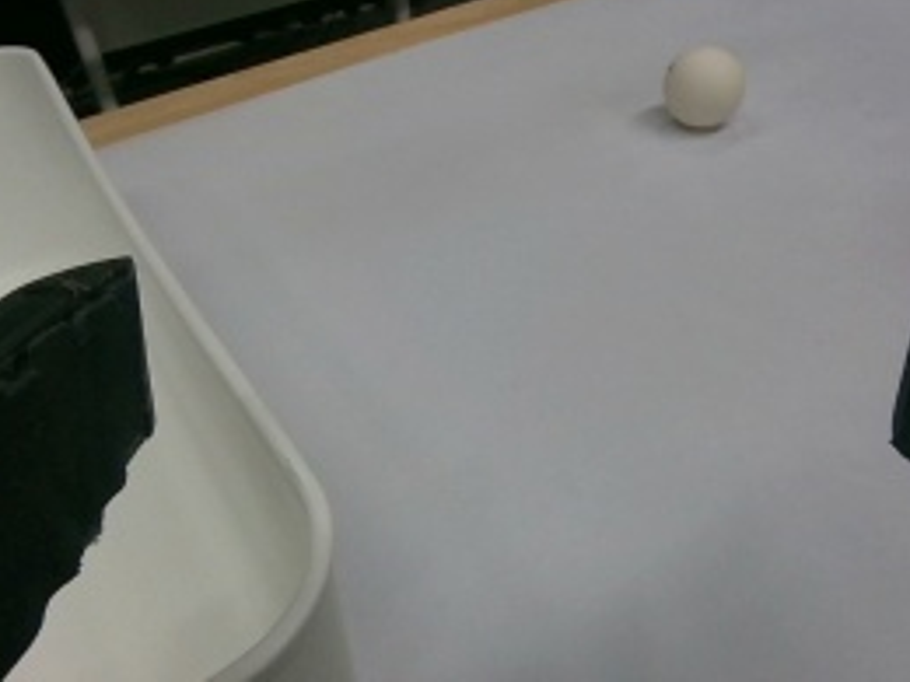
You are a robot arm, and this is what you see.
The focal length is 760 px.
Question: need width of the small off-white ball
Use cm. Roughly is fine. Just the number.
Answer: 4

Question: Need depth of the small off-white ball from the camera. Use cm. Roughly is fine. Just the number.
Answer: 37

